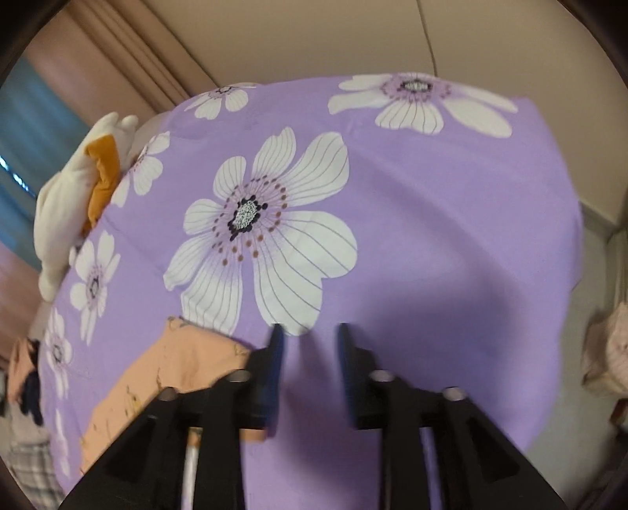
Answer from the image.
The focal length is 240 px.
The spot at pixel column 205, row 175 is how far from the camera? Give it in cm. ~33.0cm.
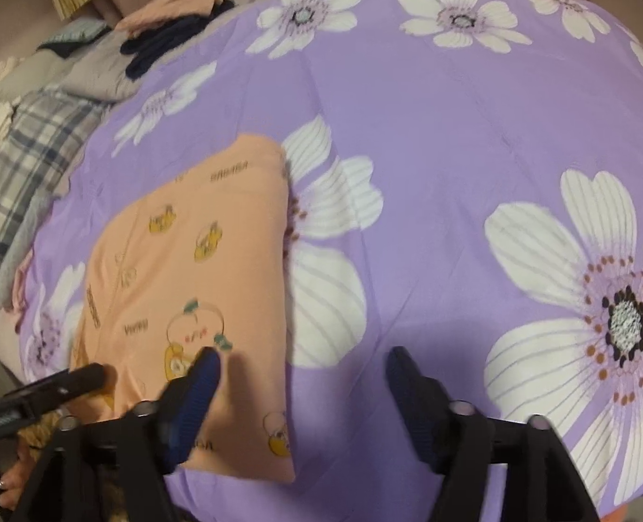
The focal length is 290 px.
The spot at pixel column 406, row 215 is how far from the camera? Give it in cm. ~18.5cm.
